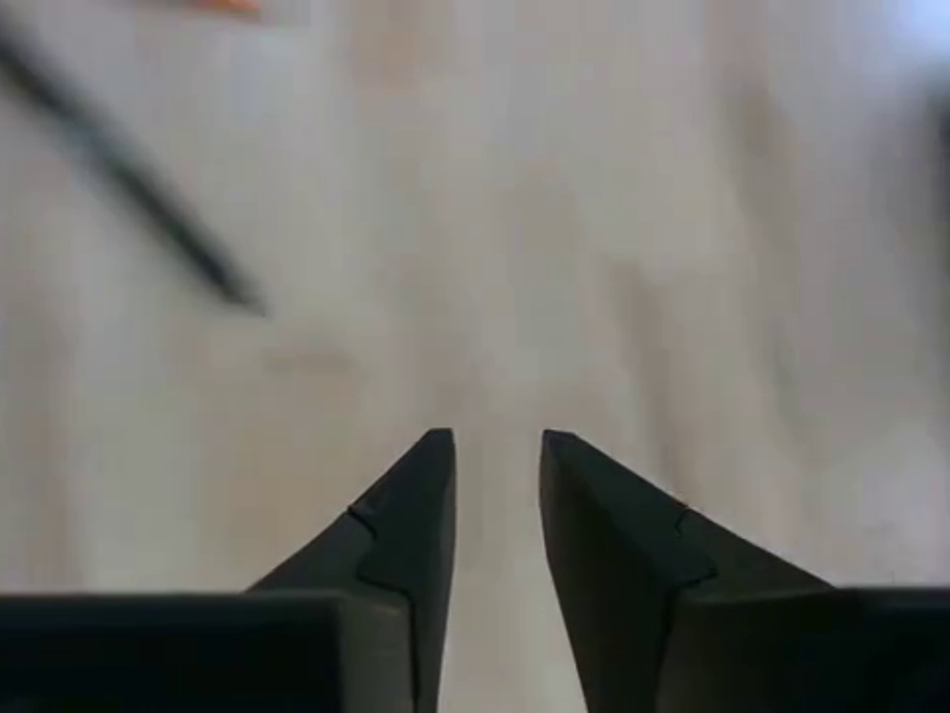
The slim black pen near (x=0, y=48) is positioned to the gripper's left.
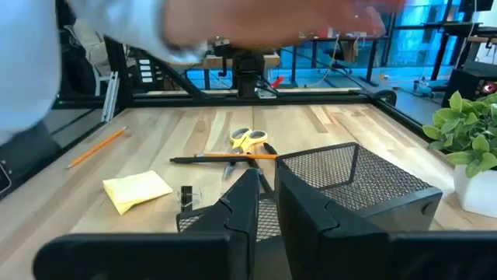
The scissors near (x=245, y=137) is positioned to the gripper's left.
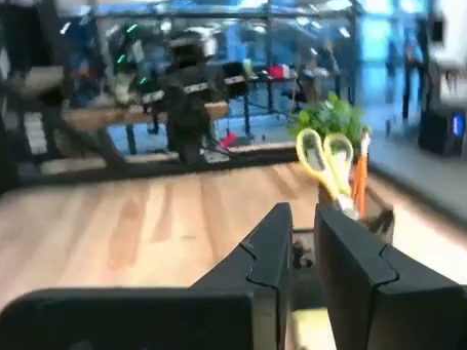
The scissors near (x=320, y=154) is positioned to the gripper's right.
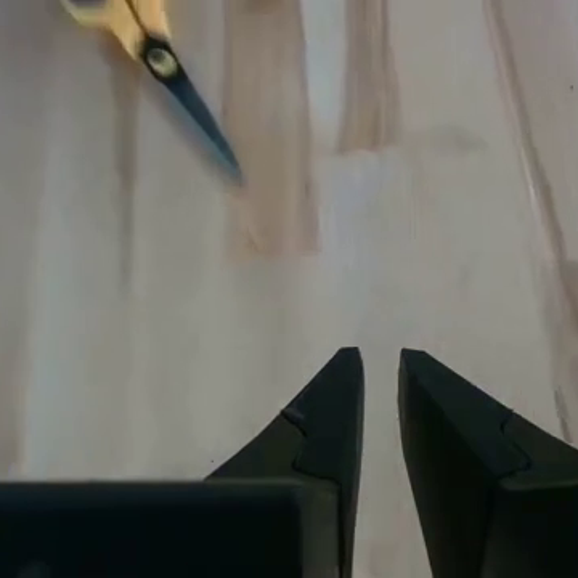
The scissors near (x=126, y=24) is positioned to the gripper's left.
